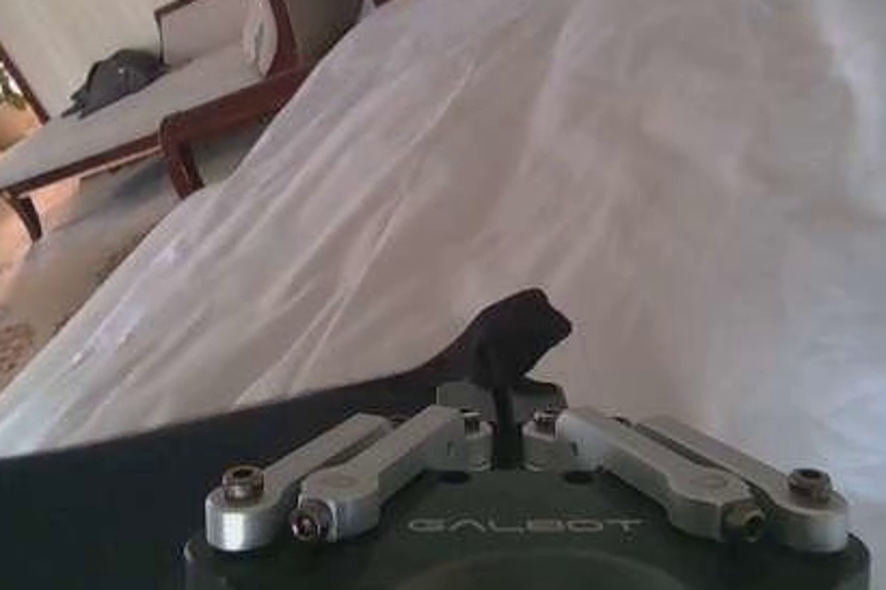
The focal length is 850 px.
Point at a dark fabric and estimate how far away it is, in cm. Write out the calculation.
Position in the image: (126, 72)
Endpoints: (72, 98), (157, 56)
Size in the image = sqrt((157 - 72)^2 + (98 - 56)^2) = 95 px
Actual size: about 44.9 cm
Distance from the camera = focal length * actual size / size in the image = 850 * 44.9 / 95 = 401.7 cm
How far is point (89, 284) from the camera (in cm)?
295.4
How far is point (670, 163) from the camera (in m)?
0.63
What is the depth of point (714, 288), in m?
0.49
